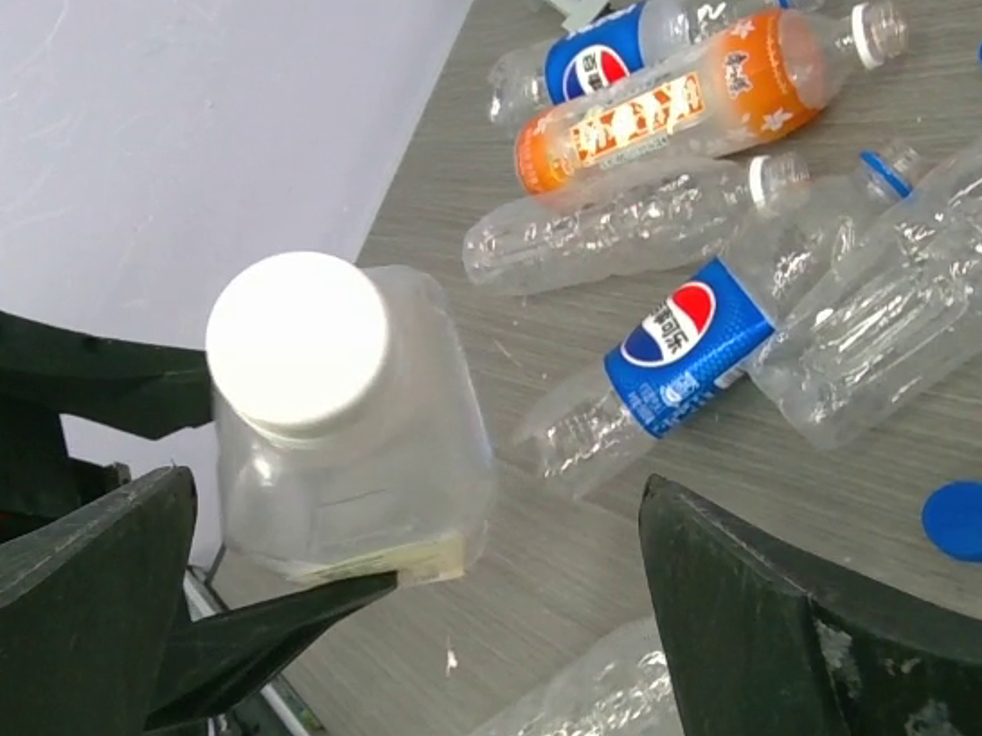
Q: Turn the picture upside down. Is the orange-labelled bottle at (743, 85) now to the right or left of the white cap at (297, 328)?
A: Left.
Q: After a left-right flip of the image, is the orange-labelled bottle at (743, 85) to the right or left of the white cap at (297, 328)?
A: Left.
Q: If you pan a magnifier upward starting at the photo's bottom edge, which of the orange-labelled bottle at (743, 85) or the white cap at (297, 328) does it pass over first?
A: The white cap.
